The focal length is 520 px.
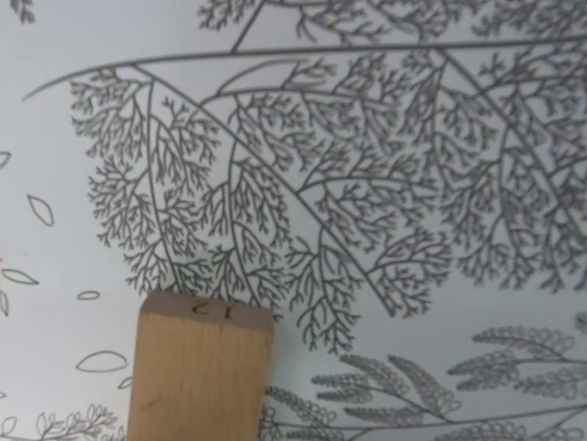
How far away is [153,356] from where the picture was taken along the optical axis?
89mm

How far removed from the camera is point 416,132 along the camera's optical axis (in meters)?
0.10

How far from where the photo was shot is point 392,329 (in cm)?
10.7

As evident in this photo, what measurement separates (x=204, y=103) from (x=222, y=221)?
0.067 ft

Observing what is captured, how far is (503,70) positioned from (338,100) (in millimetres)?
28

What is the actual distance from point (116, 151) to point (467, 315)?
2.92 inches

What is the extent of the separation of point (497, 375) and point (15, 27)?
0.11 meters

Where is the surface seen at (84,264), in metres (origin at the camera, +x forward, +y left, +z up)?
(0.100, 0.043, -0.008)

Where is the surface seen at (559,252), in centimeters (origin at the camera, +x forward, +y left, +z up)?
(10.8, -4.7, -0.7)

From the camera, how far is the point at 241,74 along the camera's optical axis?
0.322 ft

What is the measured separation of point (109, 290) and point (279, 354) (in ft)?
0.12

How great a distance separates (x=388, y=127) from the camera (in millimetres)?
102

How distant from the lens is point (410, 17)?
0.10m

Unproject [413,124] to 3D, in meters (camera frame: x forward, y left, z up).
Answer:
(0.102, -0.020, 0.015)

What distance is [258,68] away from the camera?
0.323 ft

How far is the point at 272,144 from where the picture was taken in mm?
100

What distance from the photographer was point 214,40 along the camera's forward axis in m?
0.10

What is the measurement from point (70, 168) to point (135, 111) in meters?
0.02
